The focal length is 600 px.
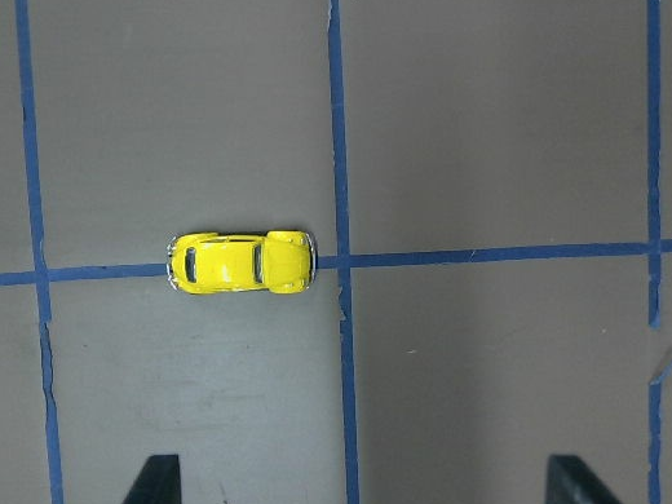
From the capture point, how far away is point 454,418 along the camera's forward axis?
482 millimetres

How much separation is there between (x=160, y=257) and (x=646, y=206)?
380 millimetres

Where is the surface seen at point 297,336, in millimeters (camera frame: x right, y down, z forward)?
(-30, 67, 476)

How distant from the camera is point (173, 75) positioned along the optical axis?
18.07 inches

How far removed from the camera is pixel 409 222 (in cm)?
47.1

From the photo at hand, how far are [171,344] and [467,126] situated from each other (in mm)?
289

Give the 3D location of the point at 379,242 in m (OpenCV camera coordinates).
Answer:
(0.034, -0.008, 0.472)

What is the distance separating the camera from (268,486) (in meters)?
0.483

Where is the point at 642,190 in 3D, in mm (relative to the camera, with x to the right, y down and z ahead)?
(236, -47, 471)

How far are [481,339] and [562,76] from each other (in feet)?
0.692

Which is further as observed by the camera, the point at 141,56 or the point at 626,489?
the point at 626,489

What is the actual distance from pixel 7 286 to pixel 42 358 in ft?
0.210

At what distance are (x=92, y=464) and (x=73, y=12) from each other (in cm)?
35.9

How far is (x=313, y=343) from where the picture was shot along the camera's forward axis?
477 mm

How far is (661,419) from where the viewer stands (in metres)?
0.484

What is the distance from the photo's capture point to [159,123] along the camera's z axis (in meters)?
0.462

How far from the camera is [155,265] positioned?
470 mm

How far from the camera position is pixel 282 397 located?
47.9 centimetres

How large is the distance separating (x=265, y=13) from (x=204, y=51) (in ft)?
0.179
